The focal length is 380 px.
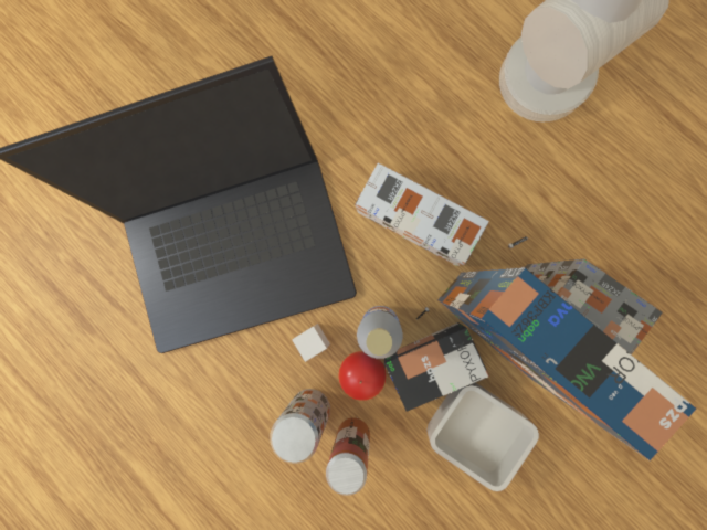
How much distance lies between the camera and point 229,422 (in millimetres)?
638

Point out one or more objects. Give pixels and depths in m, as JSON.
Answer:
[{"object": "box", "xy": [435, 366], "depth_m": 0.553}, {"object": "can", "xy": [301, 426], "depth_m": 0.506}, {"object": "laptop", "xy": [207, 202], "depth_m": 0.641}, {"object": "cube", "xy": [310, 342], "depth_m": 0.592}]

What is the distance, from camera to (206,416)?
641mm

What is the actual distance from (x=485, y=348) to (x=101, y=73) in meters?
0.809

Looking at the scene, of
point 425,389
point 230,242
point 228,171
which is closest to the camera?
point 425,389

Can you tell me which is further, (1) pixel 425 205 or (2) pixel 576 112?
(2) pixel 576 112

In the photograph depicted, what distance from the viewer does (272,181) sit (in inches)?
24.95

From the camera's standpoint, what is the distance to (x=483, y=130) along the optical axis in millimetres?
621

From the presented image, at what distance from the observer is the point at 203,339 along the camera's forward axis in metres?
0.634

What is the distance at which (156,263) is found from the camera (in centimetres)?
64.4

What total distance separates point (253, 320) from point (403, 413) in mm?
286

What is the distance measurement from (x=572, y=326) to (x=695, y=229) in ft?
1.437

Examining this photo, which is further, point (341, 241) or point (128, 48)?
point (128, 48)

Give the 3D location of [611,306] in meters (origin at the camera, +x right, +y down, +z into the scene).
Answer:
(0.288, 0.046, 0.429)

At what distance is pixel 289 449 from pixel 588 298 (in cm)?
41.1

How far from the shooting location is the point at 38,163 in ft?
1.570

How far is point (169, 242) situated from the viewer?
64.3 cm

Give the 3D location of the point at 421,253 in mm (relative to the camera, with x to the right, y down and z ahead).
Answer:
(110, -19, 623)
